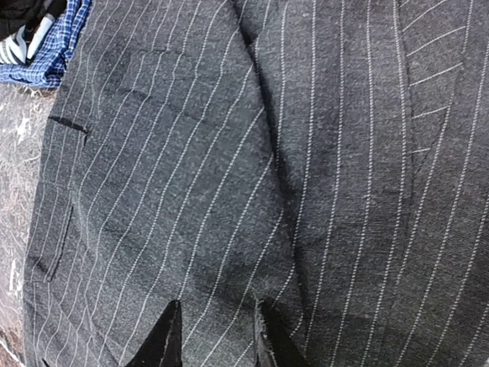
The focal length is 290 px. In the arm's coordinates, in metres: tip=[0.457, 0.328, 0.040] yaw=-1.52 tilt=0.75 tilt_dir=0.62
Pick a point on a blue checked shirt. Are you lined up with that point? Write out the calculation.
Blue checked shirt: pixel (45, 71)
Where the gripper would land if lowered vertically: (225, 307)
Error right in the picture: about -0.137 m
Error up in the picture: about 0.132 m
Picture right, in the arm's axes = (cos(yaw), sin(yaw)) = (cos(-1.52), sin(-1.52)) = (0.051, -0.999)
Picture up, in the arm's axes = (-sin(yaw), cos(yaw)) = (0.999, 0.051)
Move = error right * picture right + error up * picture up = -0.137 * (0.051, -0.999) + 0.132 * (0.999, 0.051) = (0.125, 0.144) m
Target = tip + move = (0.457, 0.328) + (0.125, 0.144) = (0.582, 0.472) m
Length of the move = sqrt(0.125^2 + 0.144^2) = 0.191 m
Lined up (within 0.02 m)? 0.191 >= 0.02, so no
